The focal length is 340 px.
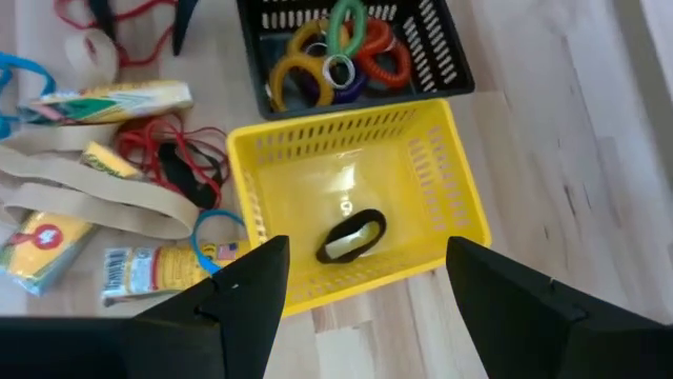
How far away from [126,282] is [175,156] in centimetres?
8.7

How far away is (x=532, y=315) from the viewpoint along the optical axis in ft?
0.217

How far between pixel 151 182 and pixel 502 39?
1.114 ft

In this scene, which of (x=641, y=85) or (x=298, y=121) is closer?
(x=298, y=121)

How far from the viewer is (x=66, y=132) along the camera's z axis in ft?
0.699

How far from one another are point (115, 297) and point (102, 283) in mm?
11

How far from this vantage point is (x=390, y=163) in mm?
285

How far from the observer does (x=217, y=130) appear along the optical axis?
25.9cm

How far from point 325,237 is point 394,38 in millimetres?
177

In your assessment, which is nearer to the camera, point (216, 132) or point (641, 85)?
point (216, 132)

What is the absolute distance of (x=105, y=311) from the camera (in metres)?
0.221

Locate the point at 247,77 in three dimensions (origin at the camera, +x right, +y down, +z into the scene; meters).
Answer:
(-0.071, -0.091, 0.273)

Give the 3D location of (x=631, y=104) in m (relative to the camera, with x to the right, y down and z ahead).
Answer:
(0.311, -0.091, 0.357)

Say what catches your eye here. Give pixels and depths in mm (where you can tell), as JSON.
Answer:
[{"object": "black clip", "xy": [352, 234], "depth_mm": 260}, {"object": "yellow tray", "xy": [442, 227], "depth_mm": 263}, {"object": "black mesh tray", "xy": [431, 53]}]

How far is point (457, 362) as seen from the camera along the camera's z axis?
0.872ft

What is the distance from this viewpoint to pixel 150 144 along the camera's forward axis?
232mm

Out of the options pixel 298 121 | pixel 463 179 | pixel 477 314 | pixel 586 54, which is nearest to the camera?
pixel 477 314

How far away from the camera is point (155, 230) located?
22.6cm
